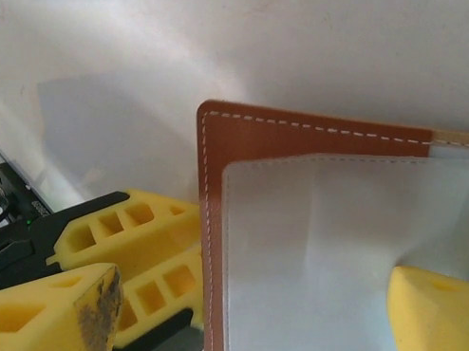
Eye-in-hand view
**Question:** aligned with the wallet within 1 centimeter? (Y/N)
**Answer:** N.

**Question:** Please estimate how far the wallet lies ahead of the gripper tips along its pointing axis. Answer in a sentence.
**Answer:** Along the tool axis, the wallet sits beyond the tool tip by 1.4 centimeters.

